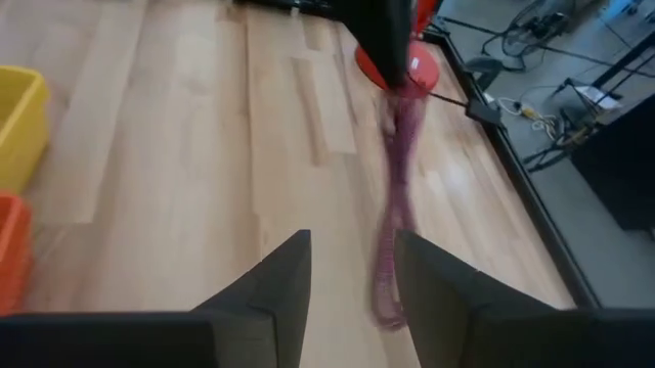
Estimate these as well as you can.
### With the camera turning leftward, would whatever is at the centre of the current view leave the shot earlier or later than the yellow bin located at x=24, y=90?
Earlier.

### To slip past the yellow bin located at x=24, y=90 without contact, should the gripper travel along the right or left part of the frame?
Right.

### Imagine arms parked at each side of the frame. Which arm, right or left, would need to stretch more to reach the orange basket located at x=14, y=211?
Right.

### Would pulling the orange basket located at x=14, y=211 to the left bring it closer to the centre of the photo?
No.

